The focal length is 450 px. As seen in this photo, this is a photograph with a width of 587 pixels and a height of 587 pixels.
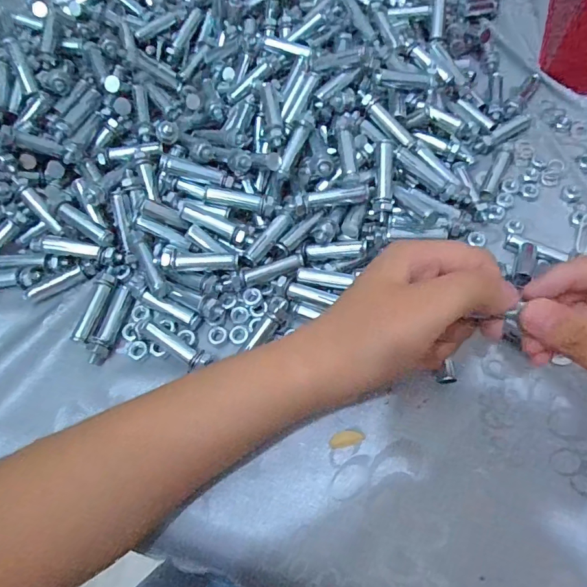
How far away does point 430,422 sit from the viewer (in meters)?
0.273

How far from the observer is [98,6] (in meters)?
0.400

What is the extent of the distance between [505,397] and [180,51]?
39.0cm

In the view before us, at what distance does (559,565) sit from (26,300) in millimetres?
362

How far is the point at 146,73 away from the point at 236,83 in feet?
0.249

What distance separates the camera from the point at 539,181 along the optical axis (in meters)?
0.344

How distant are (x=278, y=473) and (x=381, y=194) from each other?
19.1 cm

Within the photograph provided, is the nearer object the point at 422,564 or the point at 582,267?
the point at 582,267

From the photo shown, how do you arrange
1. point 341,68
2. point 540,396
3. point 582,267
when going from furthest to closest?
point 341,68, point 540,396, point 582,267

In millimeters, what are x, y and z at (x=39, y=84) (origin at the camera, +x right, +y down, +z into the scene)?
(-195, -160, 340)

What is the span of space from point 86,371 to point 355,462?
0.592 ft

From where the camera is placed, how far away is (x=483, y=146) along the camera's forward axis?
1.167 feet

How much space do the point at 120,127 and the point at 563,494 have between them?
38.2 cm

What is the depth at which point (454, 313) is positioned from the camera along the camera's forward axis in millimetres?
190

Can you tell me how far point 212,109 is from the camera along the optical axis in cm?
35.8

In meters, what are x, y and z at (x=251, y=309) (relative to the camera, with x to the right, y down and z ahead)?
(-0.029, 0.011, 0.302)

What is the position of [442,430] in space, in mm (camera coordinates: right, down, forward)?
(89, 82, 270)

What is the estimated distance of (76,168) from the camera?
33.0cm

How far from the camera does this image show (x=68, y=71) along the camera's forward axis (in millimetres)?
353

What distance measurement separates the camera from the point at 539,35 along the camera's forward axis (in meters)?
0.418

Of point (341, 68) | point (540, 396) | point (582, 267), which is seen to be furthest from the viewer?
point (341, 68)

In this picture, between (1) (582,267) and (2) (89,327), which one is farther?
(2) (89,327)

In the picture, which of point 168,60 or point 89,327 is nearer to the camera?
point 89,327
